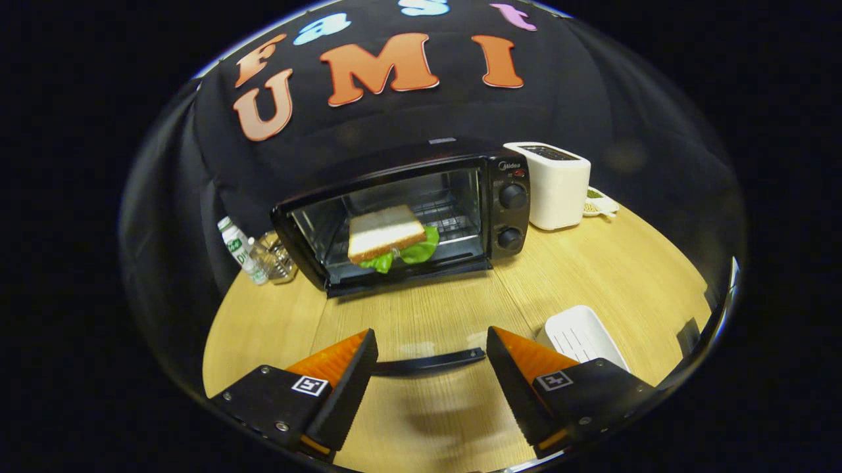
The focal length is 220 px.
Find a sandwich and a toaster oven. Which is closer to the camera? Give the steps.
Sandwich: at (390, 235), depth ~ 27.0 cm
Toaster oven: at (448, 194), depth ~ 47.1 cm
Compare the depths: 27.0 < 47.1
Closer to the camera: sandwich
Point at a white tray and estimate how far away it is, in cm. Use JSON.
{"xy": [574, 334], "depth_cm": 18.7}
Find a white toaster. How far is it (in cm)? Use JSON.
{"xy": [560, 169], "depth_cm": 28.8}
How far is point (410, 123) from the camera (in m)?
0.563
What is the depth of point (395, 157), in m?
0.281
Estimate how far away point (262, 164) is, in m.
0.570
